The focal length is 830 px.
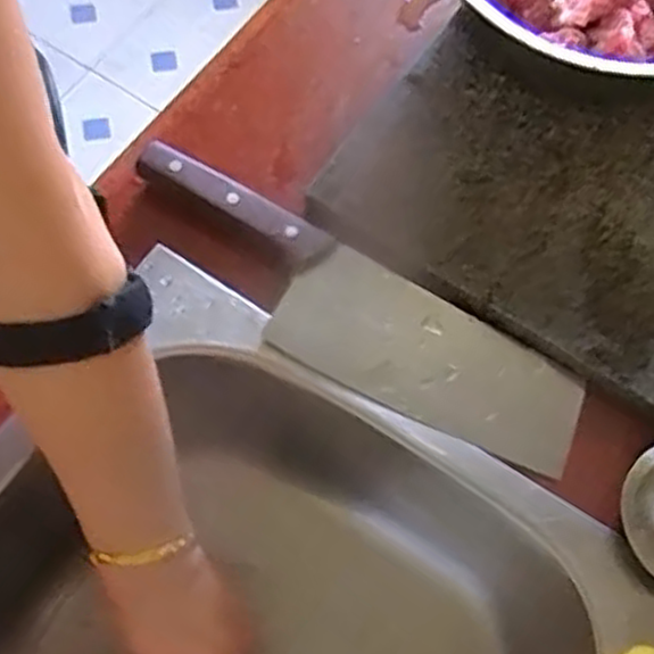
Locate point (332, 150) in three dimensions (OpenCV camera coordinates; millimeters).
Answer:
(4, -107, 512)

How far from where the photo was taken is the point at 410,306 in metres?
0.476

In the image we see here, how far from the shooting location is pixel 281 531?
567 mm

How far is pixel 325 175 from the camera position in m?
0.500

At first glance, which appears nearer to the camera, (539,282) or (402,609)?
(539,282)

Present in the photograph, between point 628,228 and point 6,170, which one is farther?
point 628,228

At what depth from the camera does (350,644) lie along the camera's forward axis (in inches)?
21.85

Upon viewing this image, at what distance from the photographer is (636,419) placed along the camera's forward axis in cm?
45.2

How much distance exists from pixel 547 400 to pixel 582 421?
22mm

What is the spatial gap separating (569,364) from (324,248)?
0.155 metres

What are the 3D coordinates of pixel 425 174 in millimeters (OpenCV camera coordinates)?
(60, -92, 506)

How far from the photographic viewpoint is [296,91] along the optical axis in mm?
546

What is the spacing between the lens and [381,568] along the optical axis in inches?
21.91

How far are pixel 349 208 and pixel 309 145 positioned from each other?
0.057m

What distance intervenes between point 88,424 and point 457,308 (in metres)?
0.219

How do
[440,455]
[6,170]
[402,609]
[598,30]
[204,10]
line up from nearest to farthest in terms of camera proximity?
[6,170], [440,455], [598,30], [402,609], [204,10]

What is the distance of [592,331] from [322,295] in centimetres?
15.4

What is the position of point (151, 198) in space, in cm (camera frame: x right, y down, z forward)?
(-10.3, -7.5, 49.9)

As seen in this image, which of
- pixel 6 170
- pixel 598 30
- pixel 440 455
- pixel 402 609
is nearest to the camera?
pixel 6 170

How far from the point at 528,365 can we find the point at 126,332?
23.6cm

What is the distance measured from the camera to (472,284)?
0.474 m

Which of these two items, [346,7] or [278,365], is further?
[346,7]

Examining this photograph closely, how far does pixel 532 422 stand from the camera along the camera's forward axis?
0.455m
